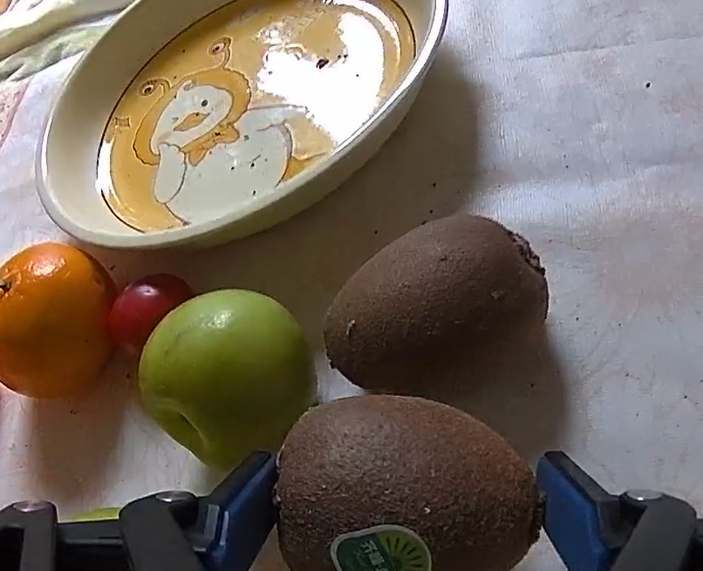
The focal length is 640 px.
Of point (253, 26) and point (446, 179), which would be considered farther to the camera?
point (253, 26)

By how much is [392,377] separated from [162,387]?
66mm

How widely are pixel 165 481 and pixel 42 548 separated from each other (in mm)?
144

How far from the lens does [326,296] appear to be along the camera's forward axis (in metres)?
0.227

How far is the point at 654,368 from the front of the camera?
17.6 centimetres

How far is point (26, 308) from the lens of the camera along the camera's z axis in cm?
21.4

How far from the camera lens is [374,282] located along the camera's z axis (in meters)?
0.183

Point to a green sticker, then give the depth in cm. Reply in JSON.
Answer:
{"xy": [382, 561], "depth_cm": 11.4}

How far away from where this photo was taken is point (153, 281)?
0.228 metres

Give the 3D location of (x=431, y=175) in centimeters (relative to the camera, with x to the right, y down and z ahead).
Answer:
(2.9, -4.1, 23.7)

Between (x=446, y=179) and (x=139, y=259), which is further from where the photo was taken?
(x=139, y=259)

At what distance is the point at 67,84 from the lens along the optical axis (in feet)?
0.982

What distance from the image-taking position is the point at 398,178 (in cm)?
24.2

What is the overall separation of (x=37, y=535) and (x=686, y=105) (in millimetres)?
240

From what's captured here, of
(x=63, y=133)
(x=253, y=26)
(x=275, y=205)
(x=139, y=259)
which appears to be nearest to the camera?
(x=275, y=205)

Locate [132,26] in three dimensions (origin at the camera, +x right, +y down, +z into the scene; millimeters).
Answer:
(-120, -140, 318)

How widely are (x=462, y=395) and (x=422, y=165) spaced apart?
92mm

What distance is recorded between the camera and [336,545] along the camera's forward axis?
0.380 feet
